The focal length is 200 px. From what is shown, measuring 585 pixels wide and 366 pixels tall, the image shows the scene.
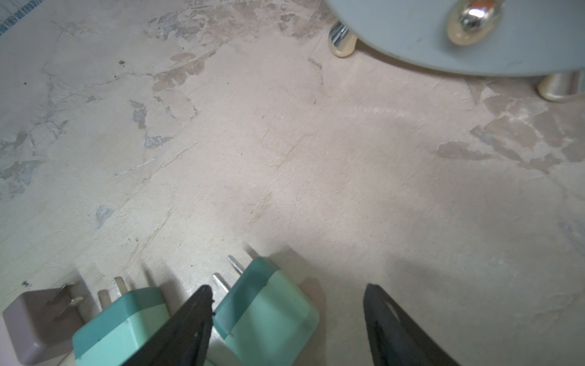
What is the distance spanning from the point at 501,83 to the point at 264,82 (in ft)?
0.624

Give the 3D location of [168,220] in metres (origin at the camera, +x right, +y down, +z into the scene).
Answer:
(-0.095, 0.028, 0.161)

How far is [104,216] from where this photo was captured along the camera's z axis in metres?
0.171

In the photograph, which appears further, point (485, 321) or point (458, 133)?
point (458, 133)

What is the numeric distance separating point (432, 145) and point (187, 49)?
0.254 metres

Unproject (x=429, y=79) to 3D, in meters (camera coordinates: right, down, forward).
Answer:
(0.114, -0.077, 0.167)

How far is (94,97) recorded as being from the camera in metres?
0.224

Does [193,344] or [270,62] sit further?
[270,62]

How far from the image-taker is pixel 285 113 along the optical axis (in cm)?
17.8

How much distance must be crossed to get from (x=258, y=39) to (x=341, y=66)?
9.3 centimetres

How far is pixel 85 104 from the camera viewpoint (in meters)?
0.222

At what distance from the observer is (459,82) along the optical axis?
0.162m

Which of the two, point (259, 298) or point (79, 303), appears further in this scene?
point (79, 303)

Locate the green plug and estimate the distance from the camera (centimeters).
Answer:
(266, 313), 10.0 centimeters

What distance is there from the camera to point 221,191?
6.40 inches

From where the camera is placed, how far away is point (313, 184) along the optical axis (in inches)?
6.01

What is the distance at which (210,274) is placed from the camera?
143 mm

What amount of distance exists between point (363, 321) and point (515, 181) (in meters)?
0.129
